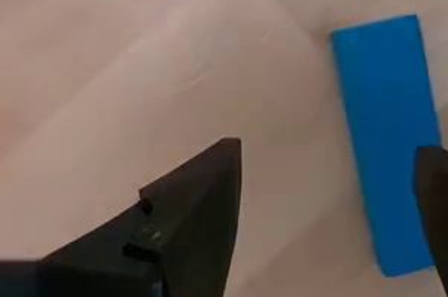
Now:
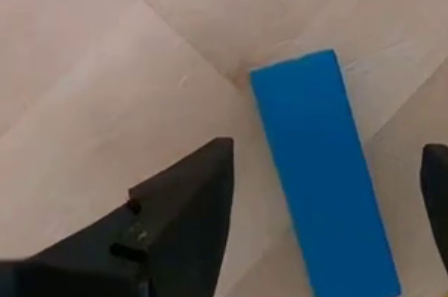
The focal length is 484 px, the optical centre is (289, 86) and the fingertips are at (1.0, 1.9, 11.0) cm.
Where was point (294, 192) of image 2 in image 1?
[367, 148]
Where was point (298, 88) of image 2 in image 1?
[377, 51]
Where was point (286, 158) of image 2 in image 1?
[363, 115]
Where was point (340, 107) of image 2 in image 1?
[416, 72]
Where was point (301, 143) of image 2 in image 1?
[378, 102]
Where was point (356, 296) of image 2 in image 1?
[417, 255]
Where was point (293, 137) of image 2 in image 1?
[371, 96]
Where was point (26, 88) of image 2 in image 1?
[120, 33]
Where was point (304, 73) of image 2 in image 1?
[384, 37]
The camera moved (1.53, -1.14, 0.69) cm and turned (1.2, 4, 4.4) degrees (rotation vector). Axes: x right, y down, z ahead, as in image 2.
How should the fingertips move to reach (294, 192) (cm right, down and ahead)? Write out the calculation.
Same point in image 1: (367, 148)
Lens distortion: small
Without the rotation = (367, 148) rotated by (-1.2, -4, -4.4) degrees = (338, 153)
Disparity in x = 338 - 294 = 44 px
Pixels from centre = 338 - 289 = 49 px
Depth = (focal length · move right - pixels from centre · move ahead) / disparity = (484 · 1.53 - 49 · 0.69) / 44 = (740.52 - 33.81) / 44 = 706.71 / 44 = 16.1 cm
Right of the camera = (x - centre x) · depth / focal length = (294 - 289) · 16.1 / 484 = 0.2 cm
Down from the camera = (y - centre y) · depth / focal length = (192 - 86) · 16.1 / 484 = 3.5 cm
From the fingertips = (right, down, depth) - fingertips = (0.2, 3.5, 16.1) - (1.0, 1.9, 11.0) = (-0.8, 1.6, 5.1) cm
If I closed now, would that point be between the fingertips? no
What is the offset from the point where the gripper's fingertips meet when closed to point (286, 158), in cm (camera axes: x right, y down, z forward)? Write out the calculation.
Same point in image 1: (363, 115)
Lens distortion: small
Without the rotation = (363, 115) rotated by (-1.2, -4, -4.4) degrees = (331, 120)
Disparity in x = 331 - 286 = 45 px
Pixels from centre = 331 - 289 = 42 px
Depth = (focal length · move right - pixels from centre · move ahead) / disparity = (484 · 1.53 - 42 · 0.69) / 45 = (740.52 - 28.98) / 45 = 711.54 / 45 = 15.8 cm
Right of the camera = (x - centre x) · depth / focal length = (286 - 289) · 15.8 / 484 = -0.1 cm
Down from the camera = (y - centre y) · depth / focal length = (158 - 86) · 15.8 / 484 = 2.4 cm
From the fingertips = (right, down, depth) - fingertips = (-0.1, 2.4, 15.8) - (1.0, 1.9, 11.0) = (-1.1, 0.5, 4.8) cm
If I closed now, would that point be between the fingertips? no
